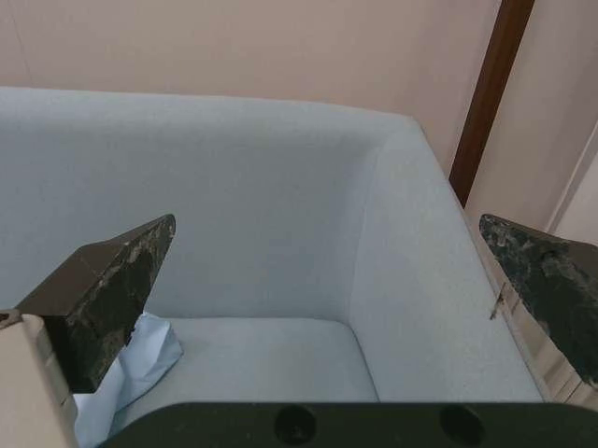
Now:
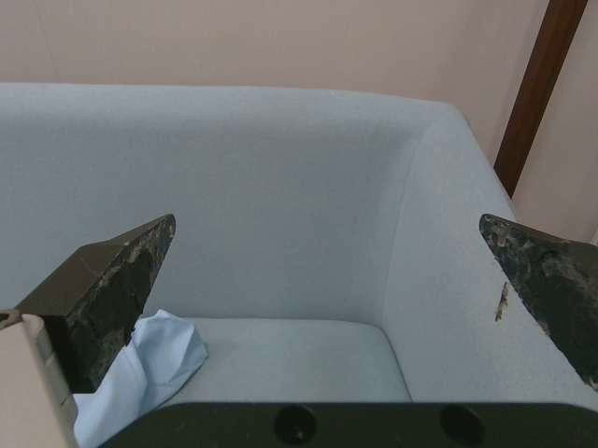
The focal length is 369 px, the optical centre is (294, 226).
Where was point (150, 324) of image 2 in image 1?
hidden
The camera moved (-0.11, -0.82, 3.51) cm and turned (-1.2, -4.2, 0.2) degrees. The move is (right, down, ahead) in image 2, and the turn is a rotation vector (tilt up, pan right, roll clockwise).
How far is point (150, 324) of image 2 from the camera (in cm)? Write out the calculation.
Match in image 1: hidden, so can't triangulate
Estimated depth ≈ 50.6 cm
